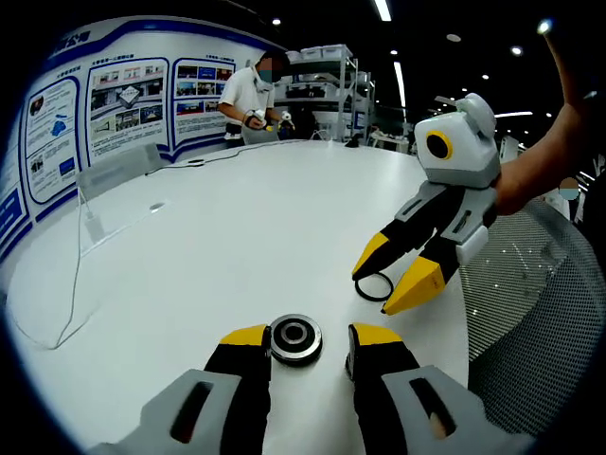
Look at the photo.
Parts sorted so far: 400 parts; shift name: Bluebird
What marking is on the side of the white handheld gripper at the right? A yellow ring around a dark circle
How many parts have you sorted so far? I have sorted 400 parts so far.
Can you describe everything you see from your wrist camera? My two yellow-tipped fingers are at a round, dark metallic part on a white table, while another yellow-tipped gripper reaches in from the right over a thin black ring. A person in a white top stands at the far side of the table, near shelves holding bins. Behind the table on the left is a blue-and-white wall of printed panels.
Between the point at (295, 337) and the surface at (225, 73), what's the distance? 2879 millimetres
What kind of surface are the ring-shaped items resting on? They are resting on a large, smooth white tabletop.
